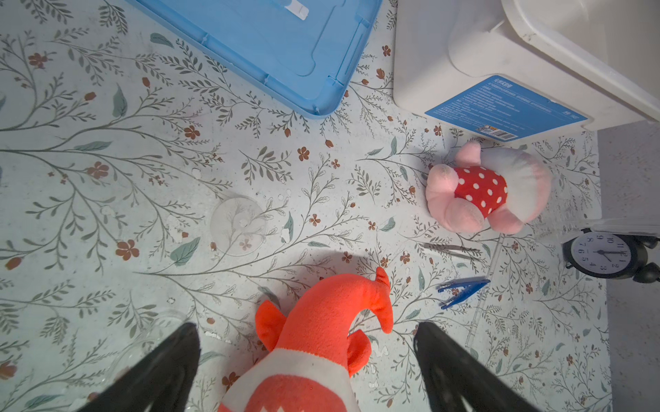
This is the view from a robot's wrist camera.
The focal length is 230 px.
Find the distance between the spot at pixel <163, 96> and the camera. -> 24.7 cm
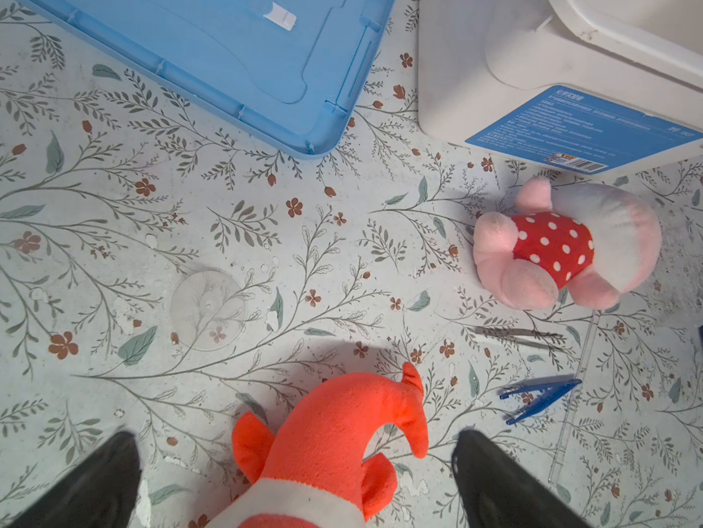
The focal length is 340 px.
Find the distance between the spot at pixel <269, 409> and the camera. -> 27.4 cm
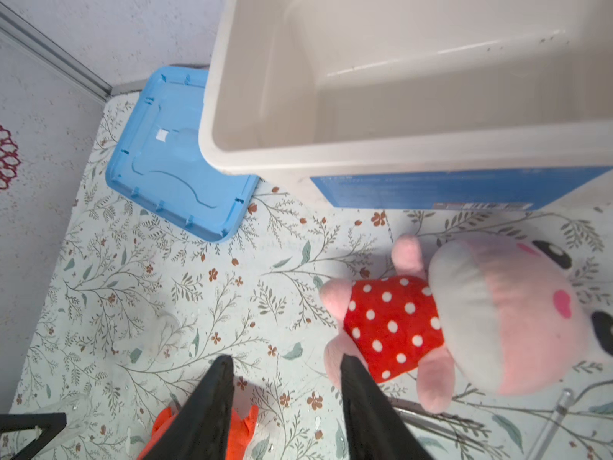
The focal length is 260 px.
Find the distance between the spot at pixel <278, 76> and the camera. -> 26.8 cm
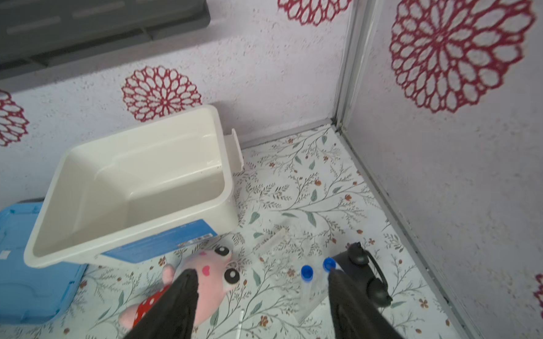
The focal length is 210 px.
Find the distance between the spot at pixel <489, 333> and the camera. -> 36.7 cm
